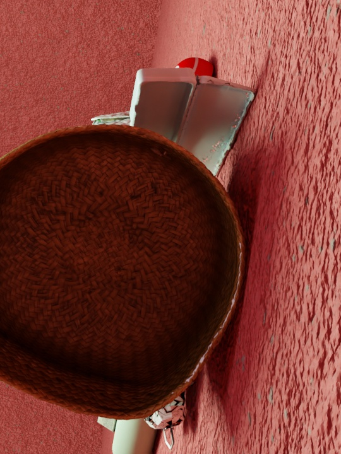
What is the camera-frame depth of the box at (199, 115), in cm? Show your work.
Edge pixels: (134, 81), (238, 129)
Actual size parallel to the image plane ≈ 14.1 cm
Size in pixels = √((238 - 134)² + (129 - 81)²) = 115 px
Focal length ≈ 580 px
Depth = focal length × actual size / size in pixels = 580 × 14.1 / 115 = 71.1 cm
